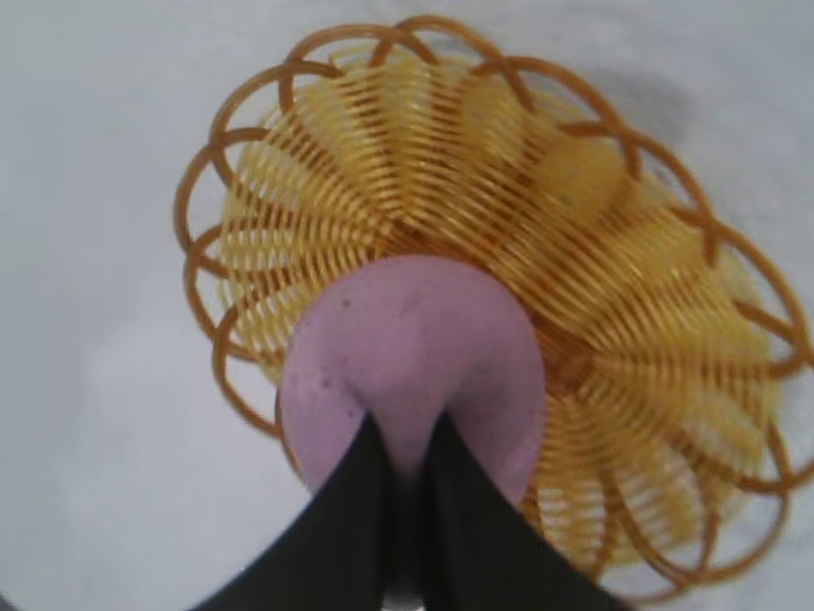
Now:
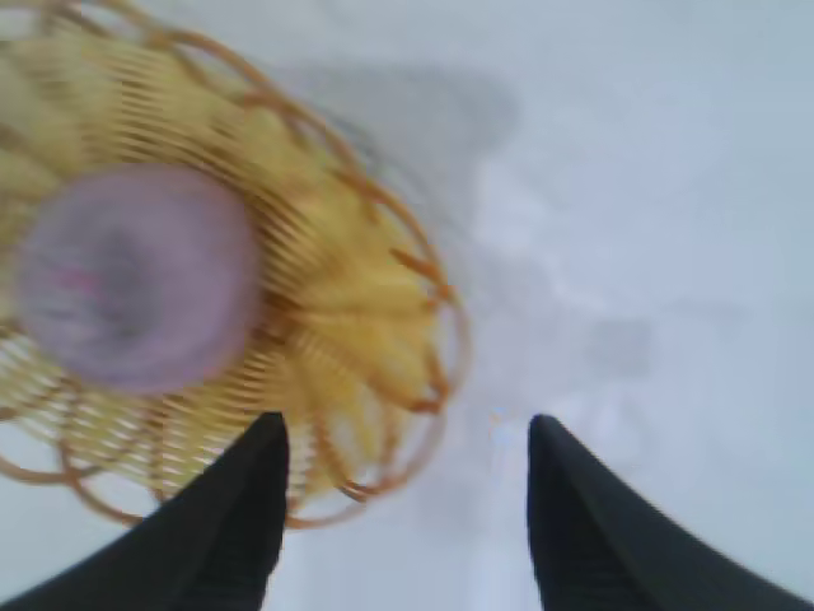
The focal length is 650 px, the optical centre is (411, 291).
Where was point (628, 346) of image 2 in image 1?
out of view
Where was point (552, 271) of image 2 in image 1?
out of view
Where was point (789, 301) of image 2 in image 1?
out of view
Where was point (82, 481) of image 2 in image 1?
hidden
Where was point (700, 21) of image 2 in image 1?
out of view
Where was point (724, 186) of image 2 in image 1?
out of view
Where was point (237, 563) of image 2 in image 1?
on the gripper
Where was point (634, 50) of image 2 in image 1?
out of view
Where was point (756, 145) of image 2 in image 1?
out of view
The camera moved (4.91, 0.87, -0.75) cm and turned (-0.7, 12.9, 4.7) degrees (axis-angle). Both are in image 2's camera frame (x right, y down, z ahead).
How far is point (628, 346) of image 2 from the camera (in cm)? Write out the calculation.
In image 1: out of view, so can't triangulate
Depth by eye ≈ 23.2 cm
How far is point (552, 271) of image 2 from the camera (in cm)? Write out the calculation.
In image 1: out of view, so can't triangulate
Depth by eye ≈ 22.7 cm
